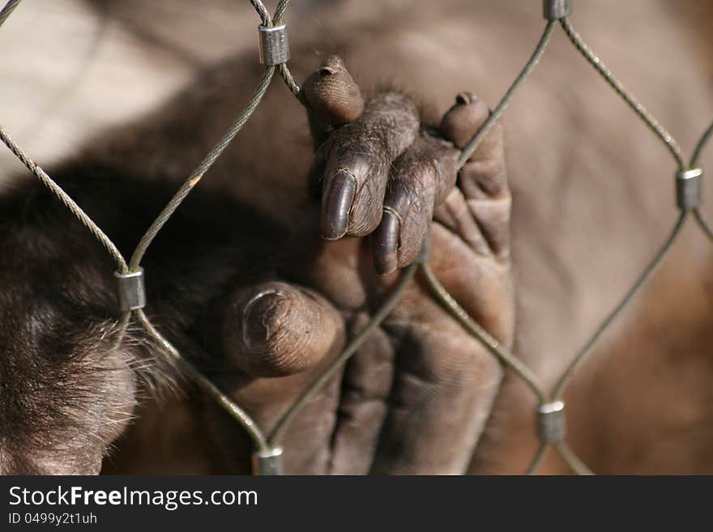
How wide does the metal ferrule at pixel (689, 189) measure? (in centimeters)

Looks like 0.7 centimeters.

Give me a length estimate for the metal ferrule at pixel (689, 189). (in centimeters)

It's about 1.2 centimeters long.

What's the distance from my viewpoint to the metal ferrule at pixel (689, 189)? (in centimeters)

It's about 43.1 centimeters away.

